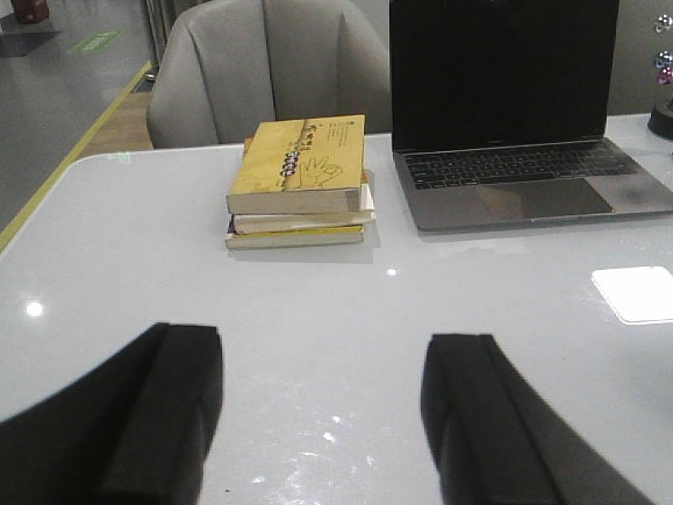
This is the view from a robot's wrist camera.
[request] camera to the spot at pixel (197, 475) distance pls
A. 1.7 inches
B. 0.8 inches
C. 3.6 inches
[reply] C
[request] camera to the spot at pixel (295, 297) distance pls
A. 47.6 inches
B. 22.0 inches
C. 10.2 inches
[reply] B
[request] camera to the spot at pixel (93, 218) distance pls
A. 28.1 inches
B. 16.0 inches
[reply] A
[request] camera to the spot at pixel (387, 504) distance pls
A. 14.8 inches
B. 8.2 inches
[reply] A
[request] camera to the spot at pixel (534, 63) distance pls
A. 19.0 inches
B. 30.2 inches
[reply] B
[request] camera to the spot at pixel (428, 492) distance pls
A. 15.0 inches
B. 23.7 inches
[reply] A
